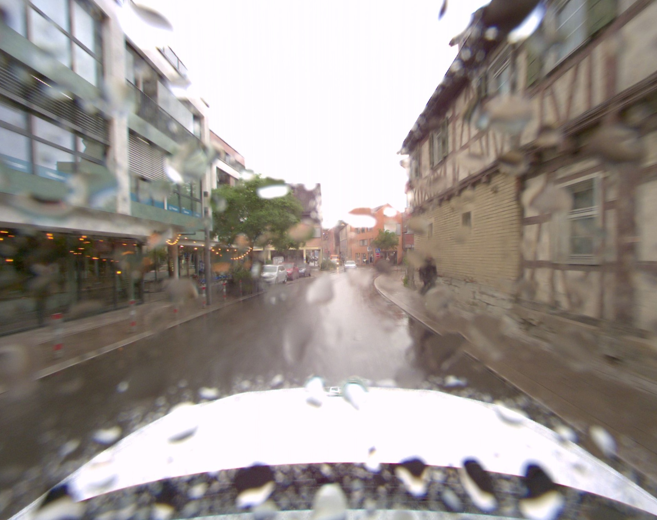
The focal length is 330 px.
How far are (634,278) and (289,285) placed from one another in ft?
66.3

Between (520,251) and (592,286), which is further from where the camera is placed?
(520,251)

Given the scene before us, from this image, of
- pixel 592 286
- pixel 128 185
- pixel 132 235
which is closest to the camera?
pixel 592 286

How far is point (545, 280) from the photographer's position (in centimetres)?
594

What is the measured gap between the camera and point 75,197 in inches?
330

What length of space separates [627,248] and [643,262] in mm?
283

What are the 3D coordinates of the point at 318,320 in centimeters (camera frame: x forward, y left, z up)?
(884, 25, -159)

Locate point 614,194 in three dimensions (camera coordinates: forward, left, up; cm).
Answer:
(445, -391, 88)

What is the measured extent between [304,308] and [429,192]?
250 inches

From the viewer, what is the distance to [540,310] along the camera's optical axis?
5.94 m

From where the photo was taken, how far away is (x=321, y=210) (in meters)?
52.5

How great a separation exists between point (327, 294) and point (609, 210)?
11703 mm

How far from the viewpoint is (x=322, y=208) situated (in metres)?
53.2

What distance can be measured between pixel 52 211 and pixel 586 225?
11.1 m

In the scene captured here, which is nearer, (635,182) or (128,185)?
(635,182)

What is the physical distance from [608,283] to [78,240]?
13024mm

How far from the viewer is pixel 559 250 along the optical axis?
568 cm

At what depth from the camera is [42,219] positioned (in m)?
7.71

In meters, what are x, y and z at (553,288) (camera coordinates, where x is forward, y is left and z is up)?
(5.71, -3.95, -0.49)

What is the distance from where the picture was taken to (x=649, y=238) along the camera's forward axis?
154 inches

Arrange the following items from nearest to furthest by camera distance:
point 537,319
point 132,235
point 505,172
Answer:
point 537,319 → point 505,172 → point 132,235

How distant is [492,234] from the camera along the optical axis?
780cm

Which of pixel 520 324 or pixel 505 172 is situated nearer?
pixel 520 324
